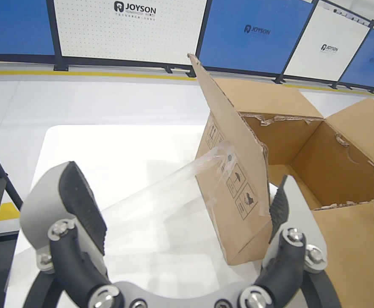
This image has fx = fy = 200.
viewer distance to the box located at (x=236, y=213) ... 1.0 feet
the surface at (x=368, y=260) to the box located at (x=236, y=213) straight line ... 0.5 feet
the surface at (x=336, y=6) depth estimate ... 8.1 feet
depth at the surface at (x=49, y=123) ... 4.7 feet
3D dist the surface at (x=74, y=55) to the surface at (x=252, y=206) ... 8.0 feet
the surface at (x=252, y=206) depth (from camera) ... 0.9 feet
